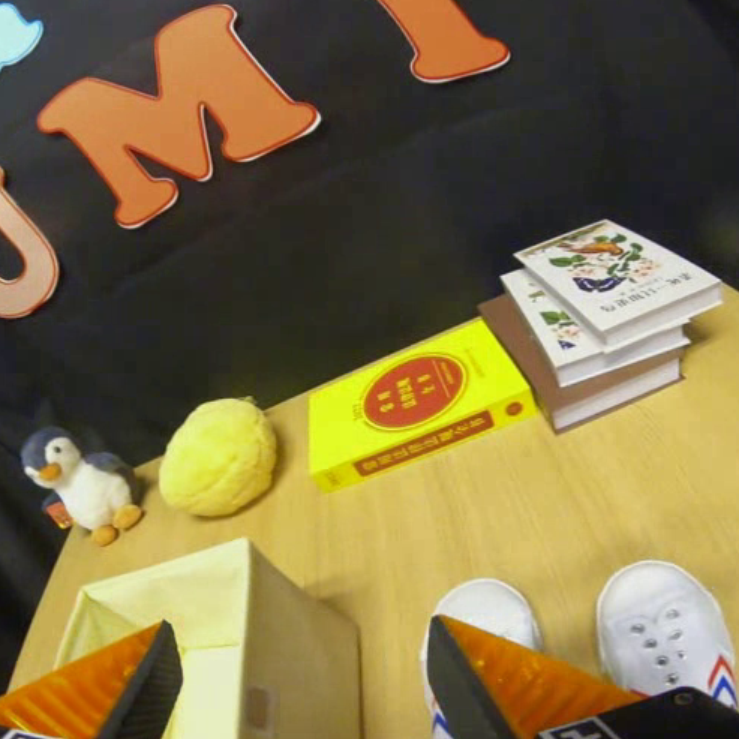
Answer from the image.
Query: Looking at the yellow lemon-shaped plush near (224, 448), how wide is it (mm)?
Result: 132mm or so.
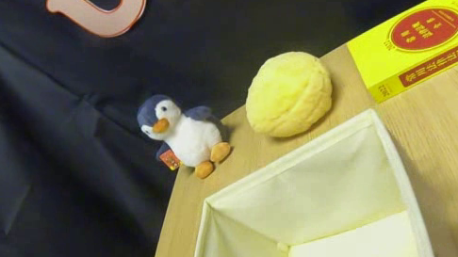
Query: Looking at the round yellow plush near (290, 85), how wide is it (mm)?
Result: 140mm or so.
